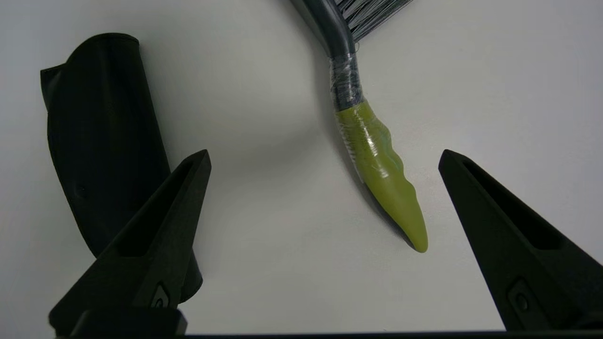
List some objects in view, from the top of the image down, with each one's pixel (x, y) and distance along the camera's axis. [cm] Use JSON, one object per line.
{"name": "green handled brush", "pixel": [338, 25], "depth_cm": 16.3}
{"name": "black pouch", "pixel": [107, 151], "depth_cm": 18.0}

